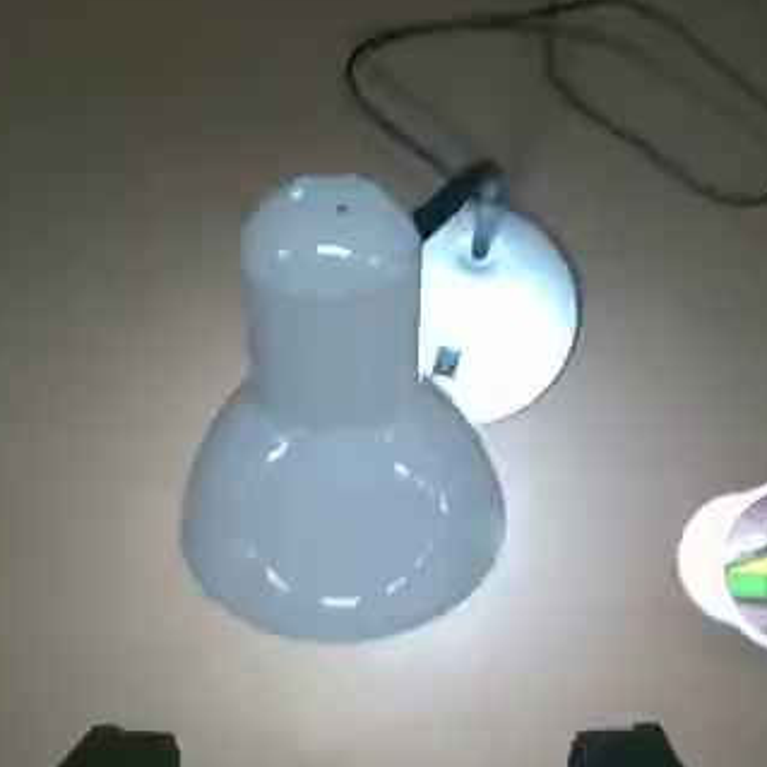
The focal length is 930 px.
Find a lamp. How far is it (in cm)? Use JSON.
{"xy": [345, 496], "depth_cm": 27.6}
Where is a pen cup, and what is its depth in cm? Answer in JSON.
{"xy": [734, 525], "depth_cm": 51.1}
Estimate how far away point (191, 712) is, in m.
0.569
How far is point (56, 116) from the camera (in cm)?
60.4
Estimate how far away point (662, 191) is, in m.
0.589
